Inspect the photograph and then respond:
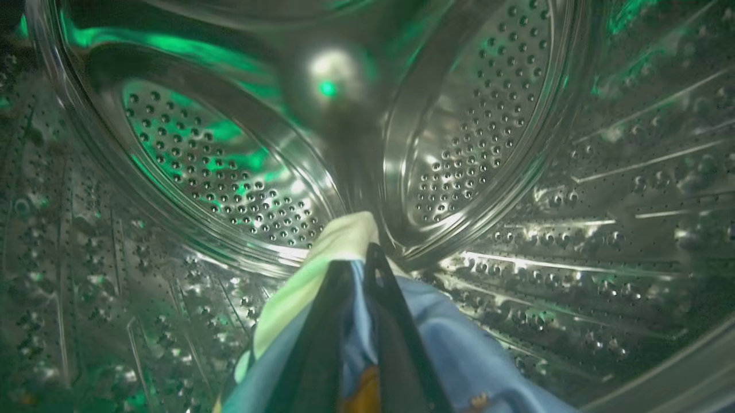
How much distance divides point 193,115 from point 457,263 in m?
0.363

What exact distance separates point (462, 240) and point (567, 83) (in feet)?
0.715

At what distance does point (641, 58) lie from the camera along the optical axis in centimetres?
22.3

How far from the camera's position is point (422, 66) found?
0.916ft

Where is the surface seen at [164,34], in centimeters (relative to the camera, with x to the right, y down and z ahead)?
(-18.3, -16.8, 24.3)

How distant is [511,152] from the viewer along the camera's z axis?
0.351 meters

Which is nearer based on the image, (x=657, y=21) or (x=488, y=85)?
(x=657, y=21)

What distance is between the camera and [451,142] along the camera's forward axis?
1.113 ft

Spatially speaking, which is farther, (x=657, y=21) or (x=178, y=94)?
(x=178, y=94)

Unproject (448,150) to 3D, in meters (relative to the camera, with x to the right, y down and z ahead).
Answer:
(0.100, -0.085, 0.345)

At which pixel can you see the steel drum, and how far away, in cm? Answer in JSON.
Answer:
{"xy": [229, 172], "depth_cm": 33.2}

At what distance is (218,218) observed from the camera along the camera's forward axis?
359mm

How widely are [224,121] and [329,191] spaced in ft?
0.442

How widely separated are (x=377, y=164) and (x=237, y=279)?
228mm

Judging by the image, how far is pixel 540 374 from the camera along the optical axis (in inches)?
9.48

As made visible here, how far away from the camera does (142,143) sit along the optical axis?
304 mm

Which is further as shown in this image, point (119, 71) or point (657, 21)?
point (119, 71)

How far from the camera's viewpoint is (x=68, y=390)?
0.596 ft
